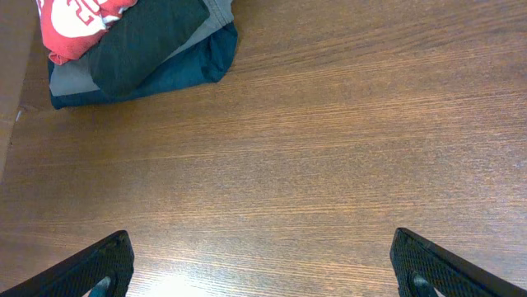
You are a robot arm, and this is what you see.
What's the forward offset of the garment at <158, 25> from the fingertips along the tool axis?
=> 0.238 meters
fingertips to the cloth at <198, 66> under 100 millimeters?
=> No
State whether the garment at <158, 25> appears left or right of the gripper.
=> Left
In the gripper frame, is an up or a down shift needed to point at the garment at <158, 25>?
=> Up
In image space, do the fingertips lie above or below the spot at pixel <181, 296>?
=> Above
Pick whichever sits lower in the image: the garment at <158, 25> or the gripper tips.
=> The gripper tips
